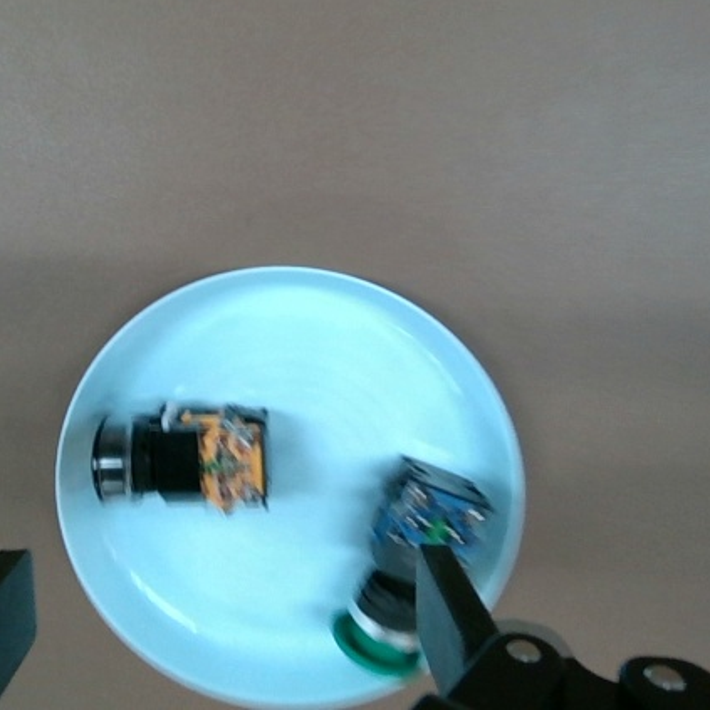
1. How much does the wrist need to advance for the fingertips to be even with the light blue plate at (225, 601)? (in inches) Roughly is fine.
4 inches.
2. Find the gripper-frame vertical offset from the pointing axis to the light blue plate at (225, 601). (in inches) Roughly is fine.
3 inches down.
